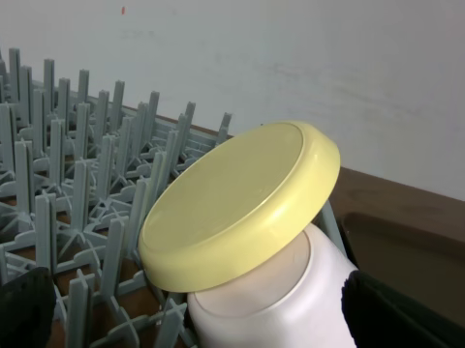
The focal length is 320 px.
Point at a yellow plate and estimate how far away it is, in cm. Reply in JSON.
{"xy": [241, 202], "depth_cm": 20.3}
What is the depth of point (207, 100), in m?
0.59
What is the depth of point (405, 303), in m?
0.07
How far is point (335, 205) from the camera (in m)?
0.49
